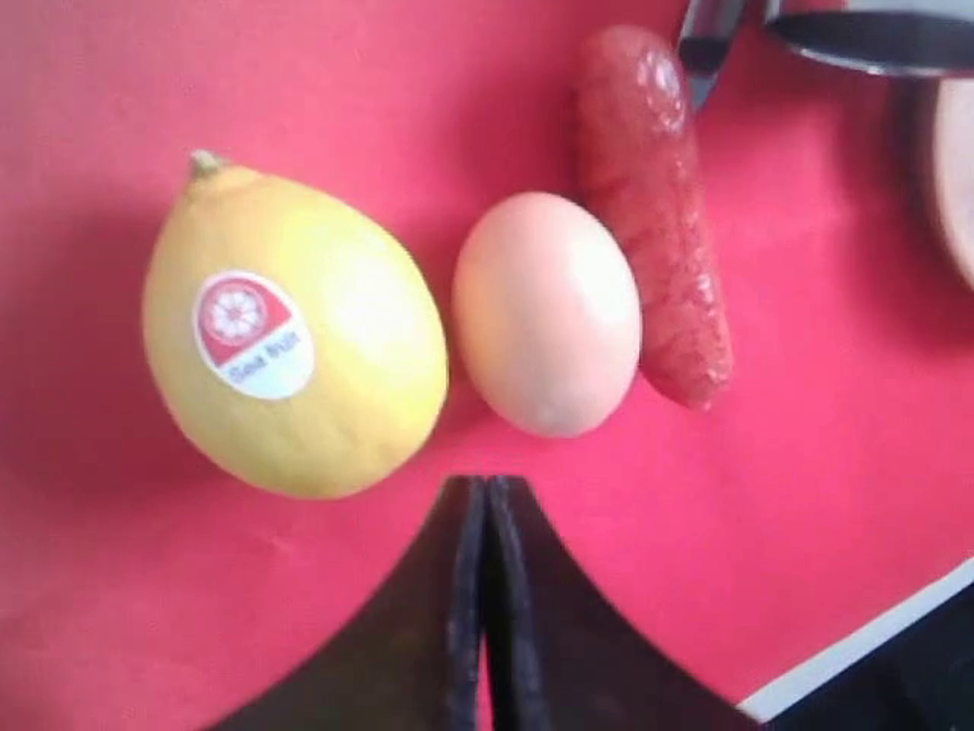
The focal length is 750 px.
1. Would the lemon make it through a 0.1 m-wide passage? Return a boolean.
true
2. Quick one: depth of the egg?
roughly 0.154 m
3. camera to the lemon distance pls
roughly 0.124 m
